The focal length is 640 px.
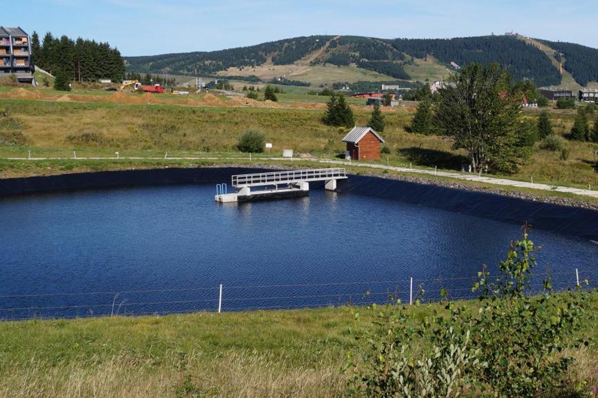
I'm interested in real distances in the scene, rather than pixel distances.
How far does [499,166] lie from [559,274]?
24.1 m

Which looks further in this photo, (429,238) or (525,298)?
(429,238)

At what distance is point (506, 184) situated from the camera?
40.1 meters

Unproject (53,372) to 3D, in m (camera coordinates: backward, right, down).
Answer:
(-10.08, -3.54, 2.52)

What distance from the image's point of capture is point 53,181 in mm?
48824

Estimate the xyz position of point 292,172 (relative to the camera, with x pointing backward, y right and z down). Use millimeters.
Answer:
(-48985, -367, -2039)

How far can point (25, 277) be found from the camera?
2545cm

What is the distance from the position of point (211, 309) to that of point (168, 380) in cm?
1173

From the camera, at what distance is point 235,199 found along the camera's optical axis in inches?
1707

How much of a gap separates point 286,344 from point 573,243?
1992cm

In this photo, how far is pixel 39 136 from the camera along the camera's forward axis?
215ft

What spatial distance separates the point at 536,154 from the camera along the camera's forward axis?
5413 cm

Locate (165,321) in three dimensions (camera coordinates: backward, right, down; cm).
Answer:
(-1677, -327, 304)

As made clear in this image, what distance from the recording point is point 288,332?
1491 centimetres

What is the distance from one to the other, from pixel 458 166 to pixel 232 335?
40.9 m

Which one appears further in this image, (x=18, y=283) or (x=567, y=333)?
(x=18, y=283)

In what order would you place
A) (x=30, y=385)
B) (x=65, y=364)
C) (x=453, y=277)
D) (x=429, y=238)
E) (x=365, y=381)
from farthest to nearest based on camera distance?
(x=429, y=238), (x=453, y=277), (x=65, y=364), (x=30, y=385), (x=365, y=381)

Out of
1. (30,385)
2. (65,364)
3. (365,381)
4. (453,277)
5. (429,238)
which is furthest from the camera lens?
(429,238)

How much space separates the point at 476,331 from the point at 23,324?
1445cm

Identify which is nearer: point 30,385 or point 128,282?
point 30,385

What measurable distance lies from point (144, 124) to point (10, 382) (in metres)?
65.0

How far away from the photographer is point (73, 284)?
24.5 m

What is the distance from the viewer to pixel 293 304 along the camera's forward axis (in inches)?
830
